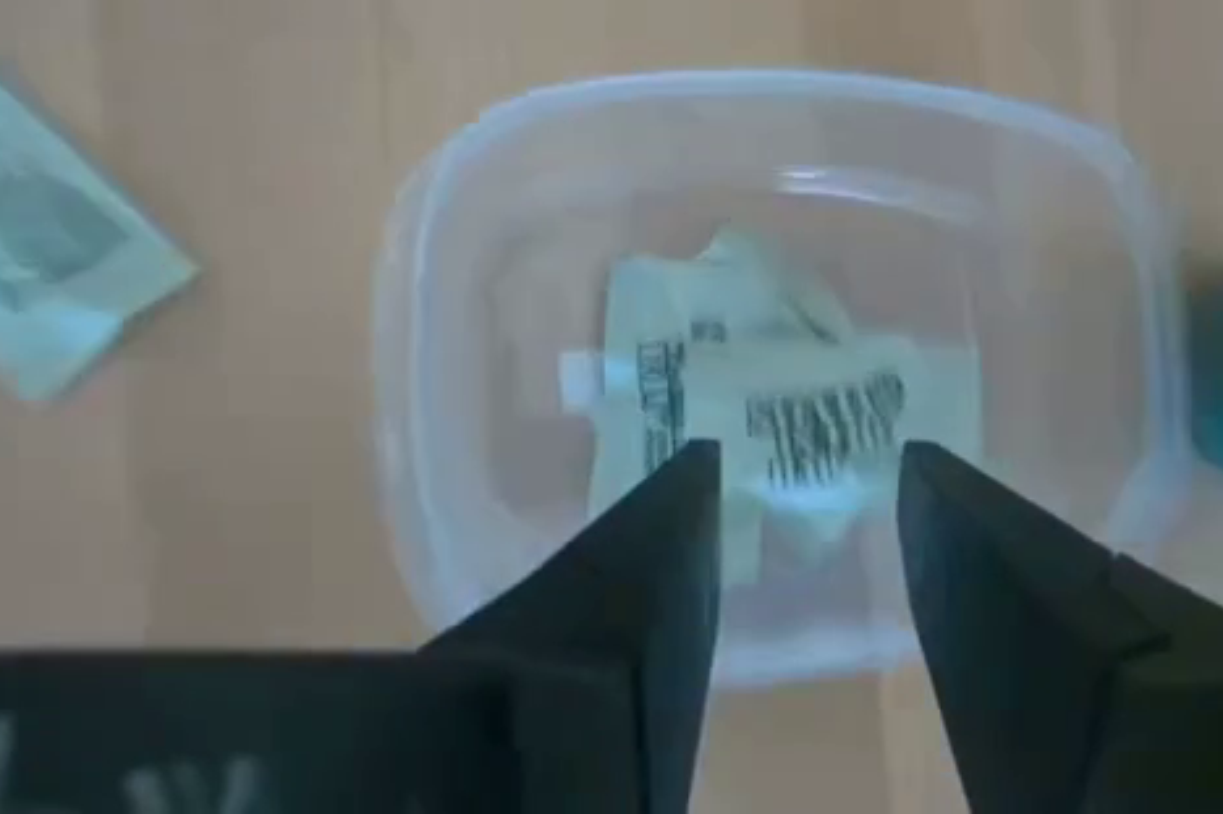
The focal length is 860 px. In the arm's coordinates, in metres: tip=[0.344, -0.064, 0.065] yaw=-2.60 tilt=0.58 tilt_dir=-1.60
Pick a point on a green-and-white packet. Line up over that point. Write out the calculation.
Green-and-white packet: pixel (30, 255)
Where the gripper would land: (664, 469)
Offset right in the image ≈ -0.111 m
Offset up in the image ≈ 0.035 m
Image right, in the arm's axes = (cos(yaw), sin(yaw)) = (cos(-2.60), sin(-2.60)) = (-0.857, -0.516)
Image up, in the arm's axes = (-sin(yaw), cos(yaw)) = (0.516, -0.857)
Move = offset right × image right + offset up × image up = -0.111 × (-0.857, -0.516) + 0.035 × (0.516, -0.857) = (0.113, 0.027) m
Goal = tip + move = (0.344, -0.064) + (0.113, 0.027) = (0.457, -0.037) m
Length of the move = √(0.113² + 0.027²) = 0.116 m
Lined up already (within 0.02 m)? 0.116 ≥ 0.02, so no
